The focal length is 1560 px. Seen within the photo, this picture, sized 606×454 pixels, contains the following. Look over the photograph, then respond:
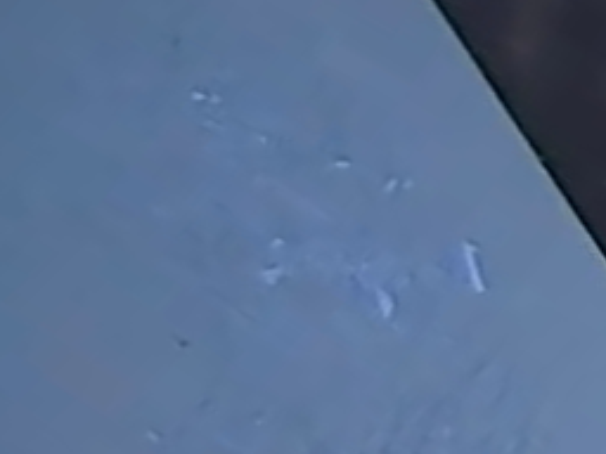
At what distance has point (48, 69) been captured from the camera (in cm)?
36.1

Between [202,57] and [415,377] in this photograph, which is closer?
[415,377]

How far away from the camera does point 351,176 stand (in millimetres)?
347

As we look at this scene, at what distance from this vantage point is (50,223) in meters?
0.329

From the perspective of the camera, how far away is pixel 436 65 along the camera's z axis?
0.374m

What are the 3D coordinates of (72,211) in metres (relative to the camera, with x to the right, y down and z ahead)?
(-0.049, -0.003, 0.333)

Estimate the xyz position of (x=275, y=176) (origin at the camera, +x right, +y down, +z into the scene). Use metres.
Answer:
(-0.006, -0.011, 0.343)

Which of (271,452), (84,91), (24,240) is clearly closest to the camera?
(271,452)

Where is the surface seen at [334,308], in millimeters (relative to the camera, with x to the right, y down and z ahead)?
(7, 17, 320)

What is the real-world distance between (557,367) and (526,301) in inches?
0.74

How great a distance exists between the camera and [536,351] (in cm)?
31.5

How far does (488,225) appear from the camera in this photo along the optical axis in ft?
1.113

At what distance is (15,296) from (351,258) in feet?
0.229

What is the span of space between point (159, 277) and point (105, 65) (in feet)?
0.227

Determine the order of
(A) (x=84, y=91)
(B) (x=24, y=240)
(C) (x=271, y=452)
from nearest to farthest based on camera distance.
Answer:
1. (C) (x=271, y=452)
2. (B) (x=24, y=240)
3. (A) (x=84, y=91)

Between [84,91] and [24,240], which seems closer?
[24,240]

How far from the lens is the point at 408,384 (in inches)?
12.07

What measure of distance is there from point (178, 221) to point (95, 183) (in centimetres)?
2.1

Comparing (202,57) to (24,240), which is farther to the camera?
(202,57)

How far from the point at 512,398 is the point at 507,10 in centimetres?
13.1

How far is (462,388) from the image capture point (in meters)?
0.308

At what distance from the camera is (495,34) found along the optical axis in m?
0.390

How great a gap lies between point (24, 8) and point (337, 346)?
0.422ft
